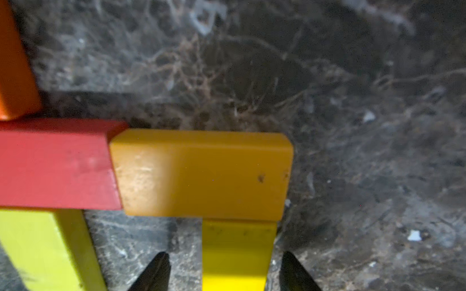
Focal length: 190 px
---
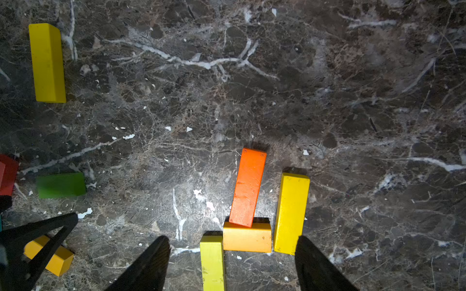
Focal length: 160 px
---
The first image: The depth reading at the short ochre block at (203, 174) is 6.7 centimeters.
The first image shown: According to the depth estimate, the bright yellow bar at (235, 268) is 8.2 centimeters from the camera.
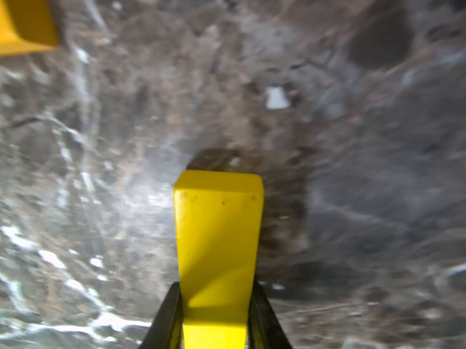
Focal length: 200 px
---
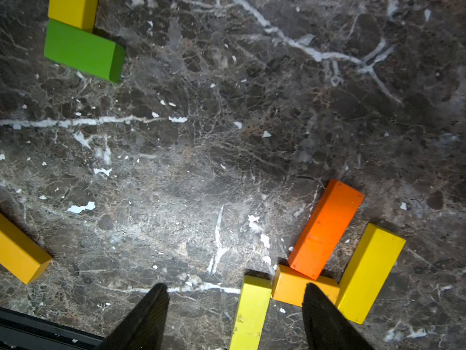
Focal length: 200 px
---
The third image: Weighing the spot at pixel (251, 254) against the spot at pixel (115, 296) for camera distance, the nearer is the spot at pixel (251, 254).
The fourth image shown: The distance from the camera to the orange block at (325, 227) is 18.2 centimeters.
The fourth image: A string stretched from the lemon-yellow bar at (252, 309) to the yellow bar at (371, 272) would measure 12.0 centimeters.
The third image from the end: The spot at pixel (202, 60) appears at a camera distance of 20.3 centimeters.
